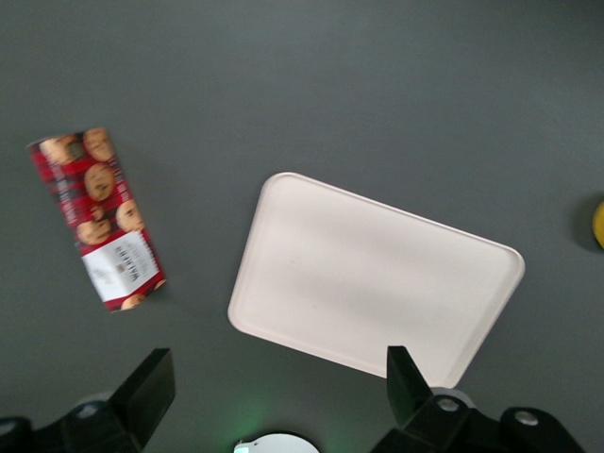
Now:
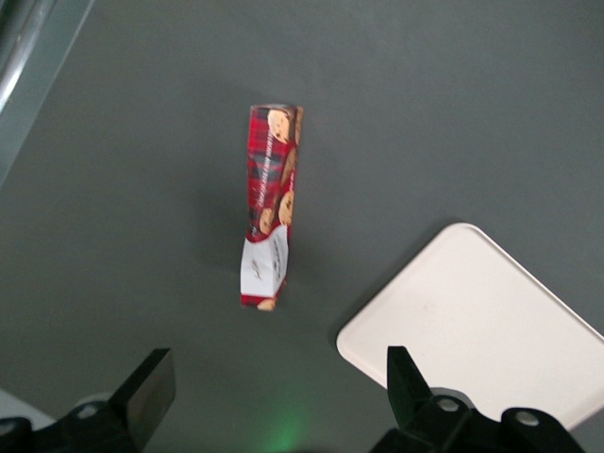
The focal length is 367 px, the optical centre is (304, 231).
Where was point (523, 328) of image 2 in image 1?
[392, 250]
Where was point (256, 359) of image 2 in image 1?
[177, 357]
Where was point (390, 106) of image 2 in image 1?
[168, 96]
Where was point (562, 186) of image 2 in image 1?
[352, 104]
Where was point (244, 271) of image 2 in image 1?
[95, 281]
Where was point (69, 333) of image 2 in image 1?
[26, 383]
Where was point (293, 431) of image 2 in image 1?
[240, 414]
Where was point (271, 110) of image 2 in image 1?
[44, 141]
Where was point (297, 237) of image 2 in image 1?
[155, 237]
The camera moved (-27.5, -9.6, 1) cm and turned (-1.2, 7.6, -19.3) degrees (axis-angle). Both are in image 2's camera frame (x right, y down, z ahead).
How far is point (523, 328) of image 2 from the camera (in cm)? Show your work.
Same point in image 1: (392, 250)
Lens distortion: small
With the camera's turn undone = (392, 250) rotated by (1.2, -7.6, 19.3) degrees = (333, 261)
Parallax in x = 333 − 523 = -190 px
Pixels from centre = 333 − 304 = 29 px
Depth = (focal length × move right − pixels from centre × move ahead) / parallax = (367 × (-27.5) − 29 × 1) / (-190) = (-10092.5 − 29) / (-190) = -10121.5 / (-190) = 53.3 cm
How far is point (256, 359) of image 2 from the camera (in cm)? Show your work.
Same point in image 1: (177, 357)
Lens distortion: small
With the camera's turn undone = (177, 357) rotated by (1.2, -7.6, 19.3) degrees = (85, 296)
Parallax in x = 85 − 256 = -171 px
Pixels from centre = 85 − 304 = -219 px
Depth = (focal length × move right − pixels from centre × move ahead) / parallax = (367 × (-27.5) − (-219) × 1) / (-171) = (-10092.5 − (-219)) / (-171) = -9873.5 / (-171) = 57.7 cm
